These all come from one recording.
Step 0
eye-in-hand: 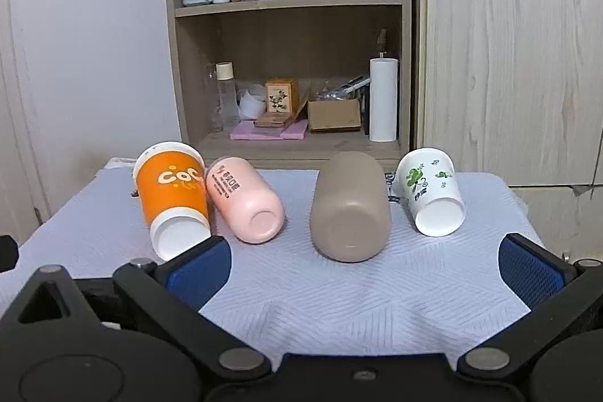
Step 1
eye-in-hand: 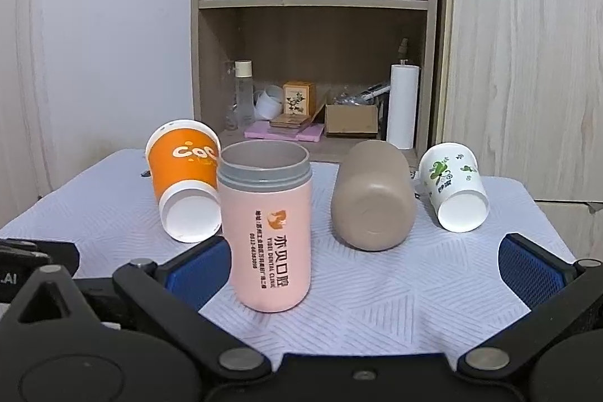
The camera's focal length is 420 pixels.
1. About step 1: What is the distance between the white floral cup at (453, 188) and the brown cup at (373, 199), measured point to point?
The distance of the white floral cup at (453, 188) from the brown cup at (373, 199) is about 93 millimeters.
